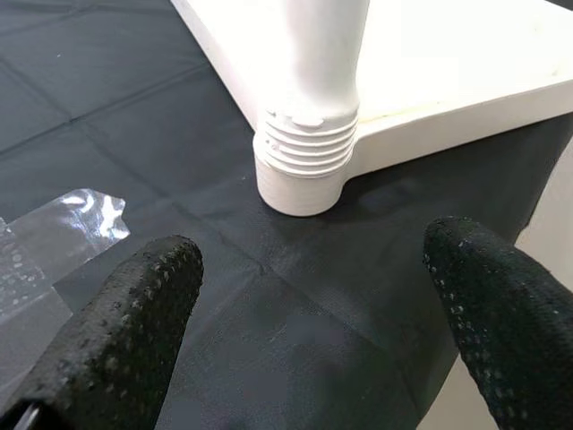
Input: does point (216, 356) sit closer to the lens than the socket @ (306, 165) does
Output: yes
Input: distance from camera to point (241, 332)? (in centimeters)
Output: 16.3 centimeters
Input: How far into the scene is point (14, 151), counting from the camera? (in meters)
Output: 0.233 meters
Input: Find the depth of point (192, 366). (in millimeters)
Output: 153 millimeters
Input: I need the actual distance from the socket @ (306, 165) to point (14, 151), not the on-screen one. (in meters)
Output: 0.193 meters
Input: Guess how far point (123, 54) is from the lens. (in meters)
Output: 0.322 meters
